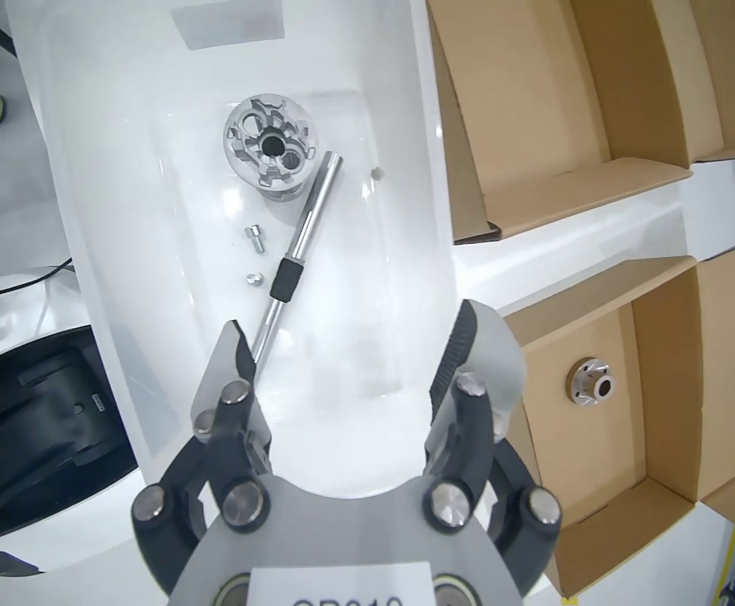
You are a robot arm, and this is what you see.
[request] how far away is the spot at (361, 123) from the rod at pixel (305, 228)
[reply] Around 4.2 in
[request] Please report the distance between the lens and the flange at pixel (587, 383).
[reply] Around 11.7 in
[request] Tell me the distance from the viewpoint to the hub at pixel (269, 147).
[reply] Around 7.0 in
[request] Find the distance between the tray at pixel (113, 189) and the camera.
[reply] Around 8.1 in
[request] How much distance separates the camera from the rod at pixel (305, 228)?
[reply] Around 9.3 in
